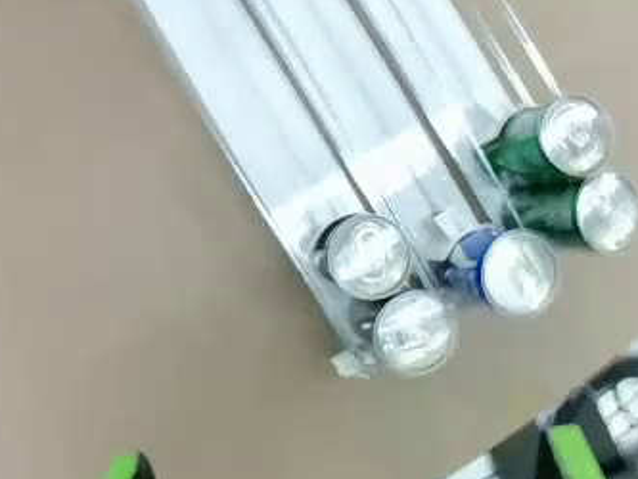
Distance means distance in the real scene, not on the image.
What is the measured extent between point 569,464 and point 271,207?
418 millimetres

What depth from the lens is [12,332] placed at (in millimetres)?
510

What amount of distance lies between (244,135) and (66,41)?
0.536 feet

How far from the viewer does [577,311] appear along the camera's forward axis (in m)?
0.56

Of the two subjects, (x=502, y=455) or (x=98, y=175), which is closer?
(x=98, y=175)

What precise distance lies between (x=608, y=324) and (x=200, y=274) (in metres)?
0.35

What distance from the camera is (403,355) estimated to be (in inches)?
16.49

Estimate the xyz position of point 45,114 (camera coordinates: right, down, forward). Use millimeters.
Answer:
(-214, -100, 510)

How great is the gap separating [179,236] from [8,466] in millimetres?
239

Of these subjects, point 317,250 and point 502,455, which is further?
point 502,455

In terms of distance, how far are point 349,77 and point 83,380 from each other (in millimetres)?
316

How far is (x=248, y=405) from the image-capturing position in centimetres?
53.2

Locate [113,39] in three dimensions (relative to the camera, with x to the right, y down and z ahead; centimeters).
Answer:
(-16.0, -15.9, 51.5)

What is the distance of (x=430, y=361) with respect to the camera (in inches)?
16.53

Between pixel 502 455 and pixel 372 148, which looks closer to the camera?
pixel 372 148

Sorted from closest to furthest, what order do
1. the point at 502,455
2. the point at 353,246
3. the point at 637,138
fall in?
the point at 353,246 < the point at 637,138 < the point at 502,455

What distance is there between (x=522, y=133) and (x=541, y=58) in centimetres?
15.2

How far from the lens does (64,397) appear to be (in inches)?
20.28

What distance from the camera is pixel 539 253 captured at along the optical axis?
40.9 cm

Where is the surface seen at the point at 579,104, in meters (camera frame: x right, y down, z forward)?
(0.164, -0.086, 0.413)

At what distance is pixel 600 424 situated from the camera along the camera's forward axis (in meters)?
0.70

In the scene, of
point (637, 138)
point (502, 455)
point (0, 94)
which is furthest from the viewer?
point (502, 455)

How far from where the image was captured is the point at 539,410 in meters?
0.56
